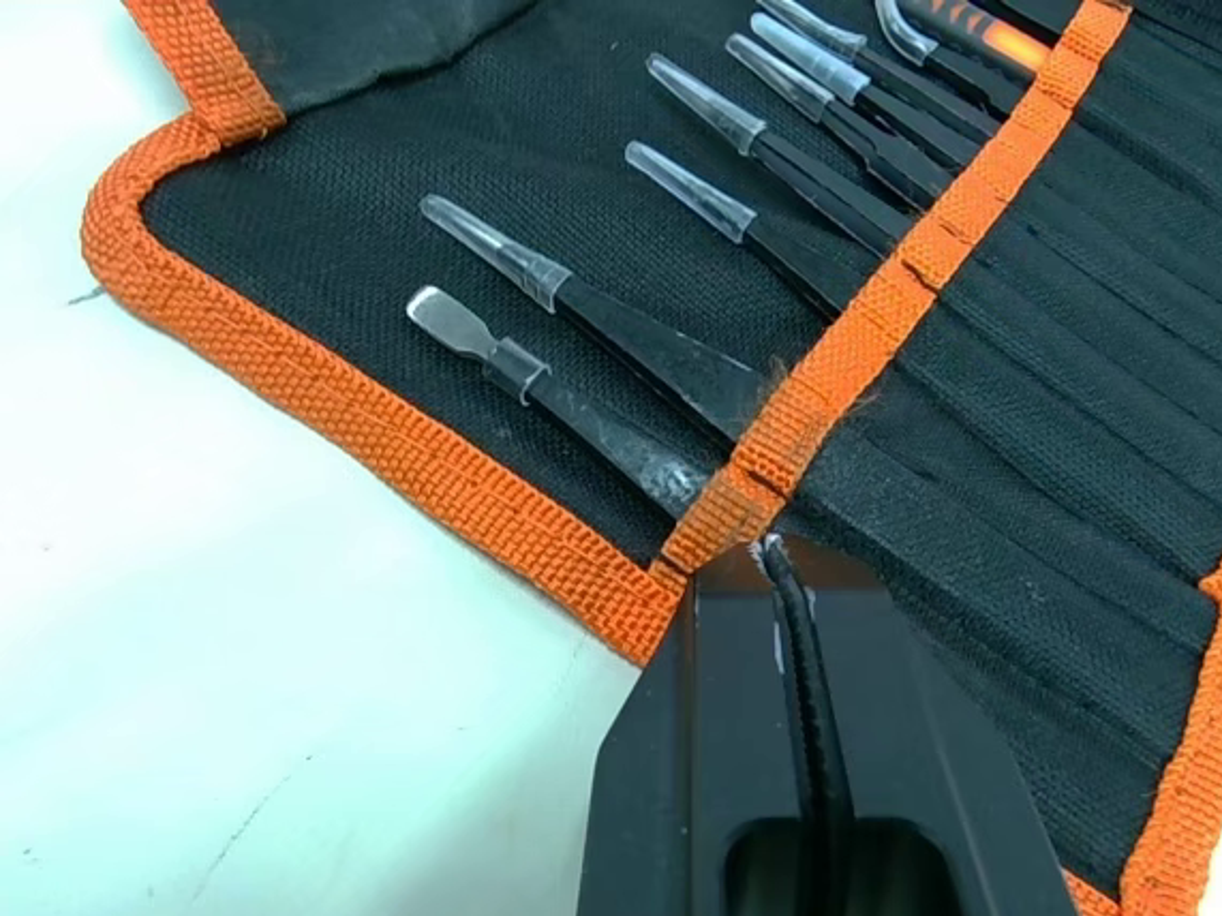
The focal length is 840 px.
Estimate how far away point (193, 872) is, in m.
0.089
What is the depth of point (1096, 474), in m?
0.124
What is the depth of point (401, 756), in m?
0.098
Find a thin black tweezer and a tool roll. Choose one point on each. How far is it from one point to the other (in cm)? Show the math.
Thin black tweezer: pixel (867, 219), depth ≈ 13.7 cm
Tool roll: pixel (1081, 369), depth ≈ 13.6 cm
Gap in the image plane ≈ 4.3 cm
Depth gap = 13.7 - 13.6 = 0.1 cm
Straight-line distance = √(gap in the image plane² + depth gap²) = √(4.3² + 0.1²) = 4.3 cm
